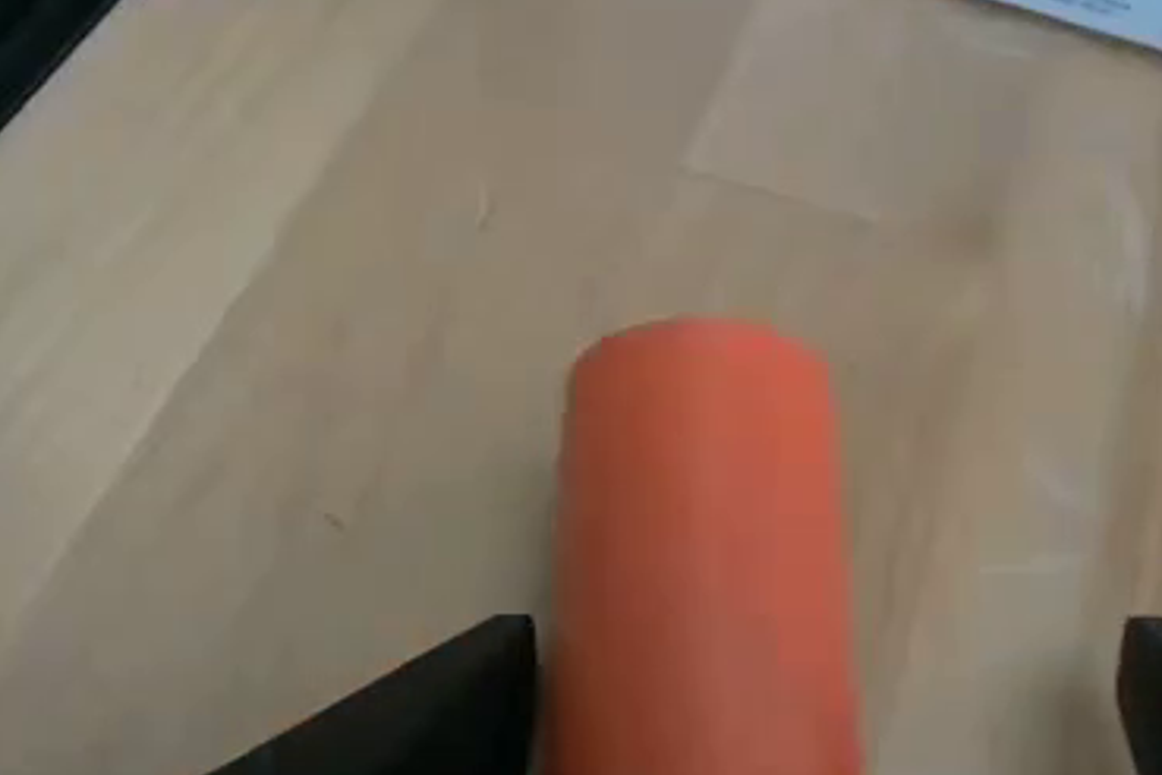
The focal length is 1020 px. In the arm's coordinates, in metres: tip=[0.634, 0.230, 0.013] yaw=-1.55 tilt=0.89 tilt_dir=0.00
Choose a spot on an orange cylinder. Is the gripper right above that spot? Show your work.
Orange cylinder: at (697, 653)
Going straight down, the gripper lands at: (834, 656)
Gap right in the picture ≈ -0.015 m
Gap up in the picture ≈ -0.010 m
Picture right, in the arm's axes = (cos(yaw), sin(yaw)) = (cos(-1.55), sin(-1.55)) = (0.021, -1.000)
Picture up, in the arm's axes = (-sin(yaw), cos(yaw)) = (1.000, 0.021)
Move = gap right · picture right + gap up · picture up = -0.015 · (0.021, -1.000) + (-0.010) · (1.000, 0.021) = (-0.010, 0.015) m
Target = tip + move = (0.634, 0.230) + (-0.010, 0.015) = (0.624, 0.245) m
Distance to move = √((-0.010)² + 0.015²) = 0.018 m
Lined up (within 0.02 m)? 0.018 < 0.02, so yes
